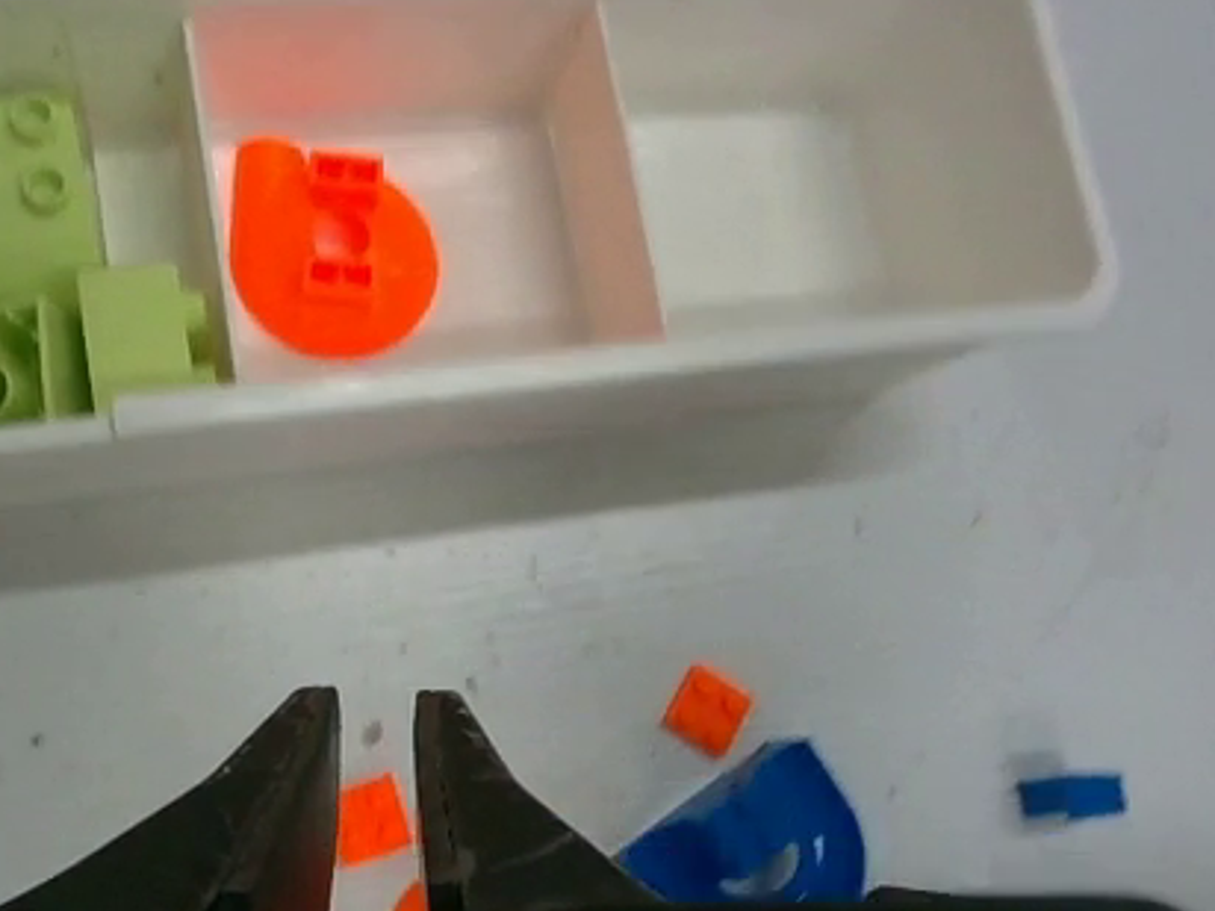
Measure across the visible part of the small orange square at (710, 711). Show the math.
Real span ≈ 1.6 cm
Opposite edges: (678, 693), (739, 729)
Span in pixels = sqrt((739 - 678)^2 + (729 - 693)^2) = 71 px
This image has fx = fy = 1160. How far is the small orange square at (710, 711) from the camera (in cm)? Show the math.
Distance = focal length * real span / span in pixels = 1160 * 1.6 / 71 = 26.1 cm
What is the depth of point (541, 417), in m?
0.237
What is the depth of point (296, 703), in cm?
13.8
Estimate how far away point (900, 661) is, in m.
0.277
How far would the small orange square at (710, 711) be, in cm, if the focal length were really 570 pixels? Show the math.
Distance = focal length * real span / span in pixels = 570 * 1.6 / 71 = 12.8 cm
